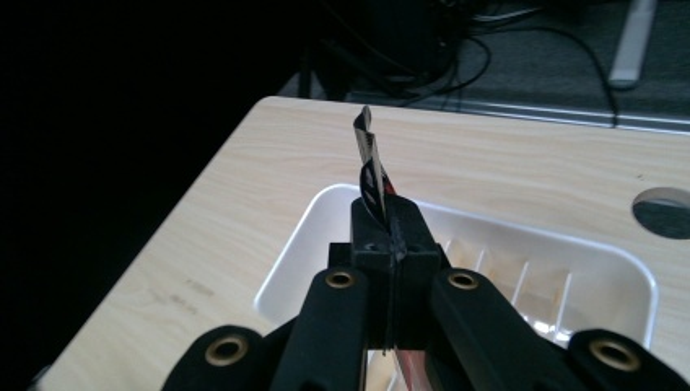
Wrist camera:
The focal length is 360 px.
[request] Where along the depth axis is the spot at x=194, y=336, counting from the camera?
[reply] About 0.384 meters.
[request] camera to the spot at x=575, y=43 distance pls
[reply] About 1.203 meters.
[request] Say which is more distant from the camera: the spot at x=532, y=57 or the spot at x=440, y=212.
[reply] The spot at x=532, y=57.
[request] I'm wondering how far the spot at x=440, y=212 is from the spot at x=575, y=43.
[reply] About 1.302 meters.
